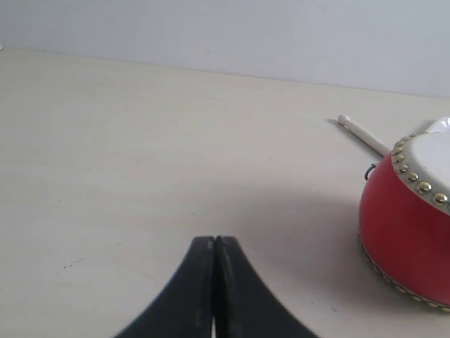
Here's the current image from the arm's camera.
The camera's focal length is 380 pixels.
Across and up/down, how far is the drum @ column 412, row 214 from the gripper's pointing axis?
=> Right 0.146 m and down 0.065 m.
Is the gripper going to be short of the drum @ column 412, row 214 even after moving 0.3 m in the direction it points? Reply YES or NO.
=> NO.
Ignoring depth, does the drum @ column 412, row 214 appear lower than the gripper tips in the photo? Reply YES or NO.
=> NO.
